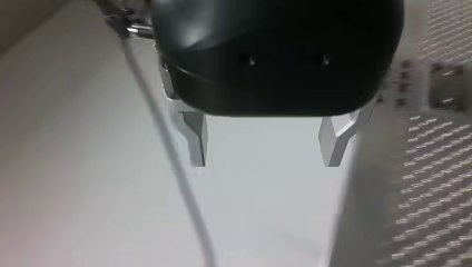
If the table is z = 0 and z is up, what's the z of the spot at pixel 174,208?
around 0.0 inches
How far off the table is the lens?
around 13.5 inches
